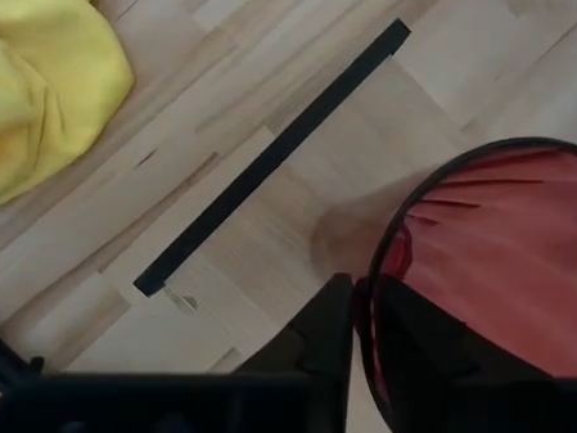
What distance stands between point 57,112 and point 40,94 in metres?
0.018

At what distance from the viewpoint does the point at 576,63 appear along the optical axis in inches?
16.09

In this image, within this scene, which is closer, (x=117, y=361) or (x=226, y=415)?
(x=226, y=415)

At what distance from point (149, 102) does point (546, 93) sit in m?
0.394

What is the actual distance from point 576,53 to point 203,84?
1.251ft

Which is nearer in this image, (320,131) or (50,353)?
(320,131)

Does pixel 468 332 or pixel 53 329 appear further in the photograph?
pixel 53 329

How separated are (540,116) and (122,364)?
479mm

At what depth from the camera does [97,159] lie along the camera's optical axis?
1.288 ft

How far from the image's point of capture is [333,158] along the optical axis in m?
0.255

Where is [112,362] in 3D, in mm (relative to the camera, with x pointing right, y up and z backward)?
(-162, -136, -397)

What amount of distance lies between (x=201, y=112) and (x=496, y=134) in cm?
29.2

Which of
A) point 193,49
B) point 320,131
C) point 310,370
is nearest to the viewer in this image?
point 310,370

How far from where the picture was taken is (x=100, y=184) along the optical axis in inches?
15.49

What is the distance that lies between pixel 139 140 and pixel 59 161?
0.067m

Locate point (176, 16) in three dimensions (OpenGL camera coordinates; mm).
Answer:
(-100, 181, -387)

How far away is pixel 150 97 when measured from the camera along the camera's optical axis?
1.286ft

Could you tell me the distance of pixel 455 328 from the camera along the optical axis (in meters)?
0.071

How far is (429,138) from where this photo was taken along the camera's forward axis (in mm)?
253

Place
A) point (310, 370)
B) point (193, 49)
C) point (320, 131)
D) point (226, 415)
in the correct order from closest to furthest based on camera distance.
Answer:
point (226, 415) → point (310, 370) → point (320, 131) → point (193, 49)

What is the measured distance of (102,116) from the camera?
1.248 ft

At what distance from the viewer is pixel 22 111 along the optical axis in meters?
0.343

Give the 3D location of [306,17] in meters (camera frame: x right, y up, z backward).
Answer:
(0.018, 0.187, -0.393)
